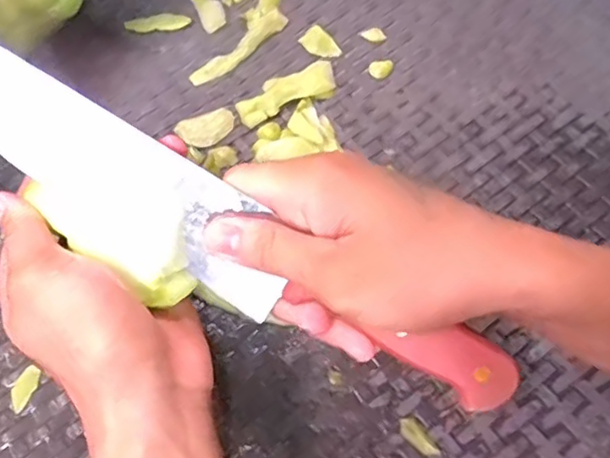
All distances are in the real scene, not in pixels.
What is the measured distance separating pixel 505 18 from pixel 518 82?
0.187ft

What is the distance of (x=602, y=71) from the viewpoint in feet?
1.420

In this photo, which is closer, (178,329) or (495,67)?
(178,329)

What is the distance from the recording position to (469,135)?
1.370ft

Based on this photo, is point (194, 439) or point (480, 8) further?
point (480, 8)

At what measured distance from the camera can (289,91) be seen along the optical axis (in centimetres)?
42.8

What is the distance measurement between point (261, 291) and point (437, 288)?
0.081m

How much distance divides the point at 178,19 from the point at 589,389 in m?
0.373

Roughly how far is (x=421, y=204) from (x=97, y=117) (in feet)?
0.491

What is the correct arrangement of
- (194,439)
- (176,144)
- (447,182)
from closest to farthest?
(194,439) → (176,144) → (447,182)

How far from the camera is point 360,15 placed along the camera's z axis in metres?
0.460

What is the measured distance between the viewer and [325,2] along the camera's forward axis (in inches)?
18.35

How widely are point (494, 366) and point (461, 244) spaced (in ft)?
0.227

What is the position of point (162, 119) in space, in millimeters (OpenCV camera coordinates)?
(-104, -79, 427)

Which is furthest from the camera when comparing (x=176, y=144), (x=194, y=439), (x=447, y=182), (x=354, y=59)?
(x=354, y=59)

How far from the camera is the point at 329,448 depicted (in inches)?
13.25

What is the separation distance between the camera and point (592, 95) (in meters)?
0.424

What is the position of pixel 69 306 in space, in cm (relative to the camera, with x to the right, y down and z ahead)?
(-9.2, 3.0, 22.8)

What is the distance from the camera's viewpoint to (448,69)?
434 mm

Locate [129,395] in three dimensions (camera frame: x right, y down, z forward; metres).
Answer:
(-0.069, 0.065, 0.231)

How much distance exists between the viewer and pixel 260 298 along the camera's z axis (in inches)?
11.16

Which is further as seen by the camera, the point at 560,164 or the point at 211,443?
the point at 560,164

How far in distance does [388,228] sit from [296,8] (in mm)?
278
